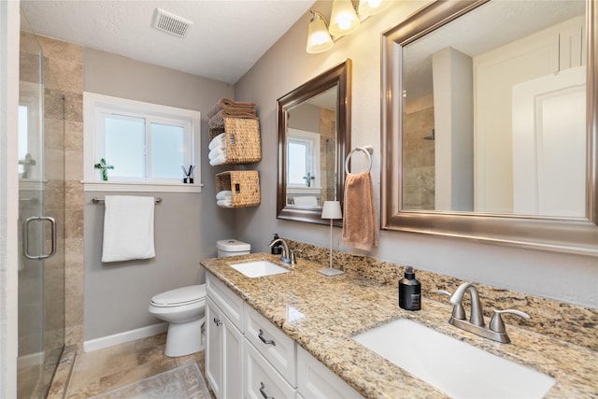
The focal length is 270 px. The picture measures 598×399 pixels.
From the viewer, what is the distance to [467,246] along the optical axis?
3.05 feet

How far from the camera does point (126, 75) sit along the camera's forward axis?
224cm

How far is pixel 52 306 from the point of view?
185 cm

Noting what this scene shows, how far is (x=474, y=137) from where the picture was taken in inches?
36.4

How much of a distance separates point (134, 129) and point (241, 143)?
106 cm

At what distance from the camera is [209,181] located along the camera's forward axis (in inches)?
102

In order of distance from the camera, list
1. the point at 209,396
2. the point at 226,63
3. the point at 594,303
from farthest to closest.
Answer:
the point at 226,63
the point at 209,396
the point at 594,303

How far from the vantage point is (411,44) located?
111cm

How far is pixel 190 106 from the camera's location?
2.51m

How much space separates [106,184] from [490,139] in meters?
2.52

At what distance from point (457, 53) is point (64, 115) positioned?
2562 mm

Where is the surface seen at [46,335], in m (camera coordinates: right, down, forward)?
(-1.64, 0.88, 1.73)

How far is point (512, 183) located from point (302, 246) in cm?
115

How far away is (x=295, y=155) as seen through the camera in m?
1.82

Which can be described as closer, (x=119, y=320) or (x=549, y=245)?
(x=549, y=245)

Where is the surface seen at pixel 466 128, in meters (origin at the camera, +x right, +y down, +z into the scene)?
(0.59, -0.25, 0.94)

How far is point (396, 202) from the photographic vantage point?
3.77 ft

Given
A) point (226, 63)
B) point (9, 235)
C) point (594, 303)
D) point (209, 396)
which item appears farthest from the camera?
point (226, 63)

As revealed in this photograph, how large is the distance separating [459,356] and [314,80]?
1.49 m

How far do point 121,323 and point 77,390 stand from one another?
58 cm

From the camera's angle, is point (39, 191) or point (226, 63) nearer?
point (39, 191)

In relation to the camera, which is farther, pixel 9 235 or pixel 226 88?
pixel 226 88

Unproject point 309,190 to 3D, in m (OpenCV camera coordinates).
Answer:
(0.07, -0.06, 1.70)
